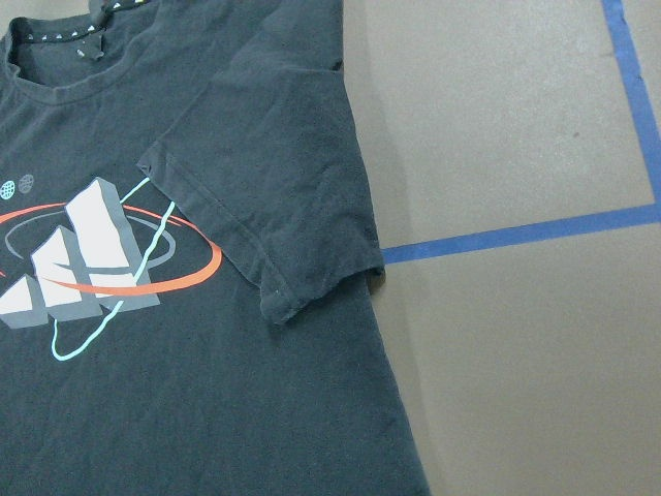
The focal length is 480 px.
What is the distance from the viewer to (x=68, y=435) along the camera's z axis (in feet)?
1.110

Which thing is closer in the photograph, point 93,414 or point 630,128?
point 630,128

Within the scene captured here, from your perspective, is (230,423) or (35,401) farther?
(35,401)

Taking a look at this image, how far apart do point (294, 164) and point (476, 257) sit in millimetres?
128

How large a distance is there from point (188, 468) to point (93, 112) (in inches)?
11.74

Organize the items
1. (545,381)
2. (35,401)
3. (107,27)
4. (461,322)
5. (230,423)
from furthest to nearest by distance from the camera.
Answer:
(107,27), (35,401), (230,423), (461,322), (545,381)

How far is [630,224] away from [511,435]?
12.5 centimetres

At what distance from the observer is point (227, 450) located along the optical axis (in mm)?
292

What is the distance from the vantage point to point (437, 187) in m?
0.289

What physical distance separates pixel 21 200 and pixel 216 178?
205 mm

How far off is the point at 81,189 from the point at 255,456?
0.849ft

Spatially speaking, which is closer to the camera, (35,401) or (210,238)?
(210,238)

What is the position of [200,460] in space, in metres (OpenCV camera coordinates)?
(-0.081, 0.133, 0.297)

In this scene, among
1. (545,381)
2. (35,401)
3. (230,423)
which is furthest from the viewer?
(35,401)

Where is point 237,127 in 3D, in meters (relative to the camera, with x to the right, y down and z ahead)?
(-0.068, -0.085, 0.342)

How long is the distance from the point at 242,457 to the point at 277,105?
227mm

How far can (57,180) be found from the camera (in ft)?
1.329

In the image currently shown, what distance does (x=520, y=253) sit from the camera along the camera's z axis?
0.263 meters

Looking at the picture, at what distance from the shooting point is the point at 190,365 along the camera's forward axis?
1.037 feet

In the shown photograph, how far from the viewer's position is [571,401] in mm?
238

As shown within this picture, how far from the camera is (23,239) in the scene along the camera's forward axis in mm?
404

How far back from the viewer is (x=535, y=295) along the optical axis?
0.255 metres

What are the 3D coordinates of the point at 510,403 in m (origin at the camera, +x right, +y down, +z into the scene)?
(0.093, 0.081, 0.247)
